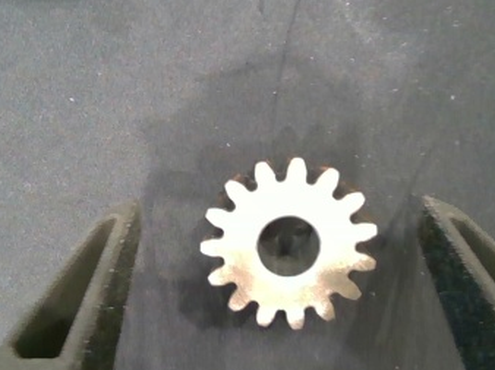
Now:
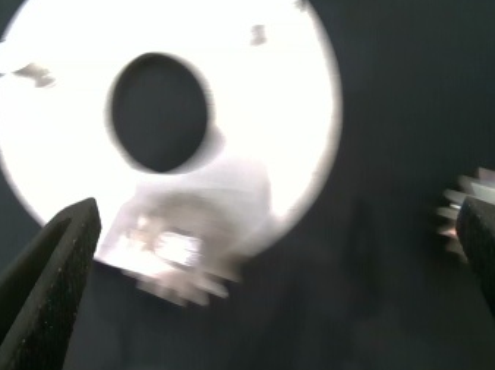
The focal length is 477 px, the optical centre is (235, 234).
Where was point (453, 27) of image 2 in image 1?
out of view
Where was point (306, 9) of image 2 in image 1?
out of view
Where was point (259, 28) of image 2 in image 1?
out of view
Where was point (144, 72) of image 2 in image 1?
out of view
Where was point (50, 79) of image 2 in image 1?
out of view
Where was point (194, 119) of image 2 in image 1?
out of view
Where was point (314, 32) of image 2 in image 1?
out of view
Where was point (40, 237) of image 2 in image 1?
on the gripper
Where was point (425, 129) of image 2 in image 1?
out of view
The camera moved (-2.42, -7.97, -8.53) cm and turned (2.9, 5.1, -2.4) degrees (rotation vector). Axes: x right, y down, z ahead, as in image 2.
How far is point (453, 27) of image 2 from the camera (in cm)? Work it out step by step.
Same point in image 1: out of view, so can't triangulate
Estimated depth: about 19.4 cm
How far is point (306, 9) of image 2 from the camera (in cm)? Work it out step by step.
Same point in image 1: out of view, so can't triangulate
Estimated depth: about 19.1 cm
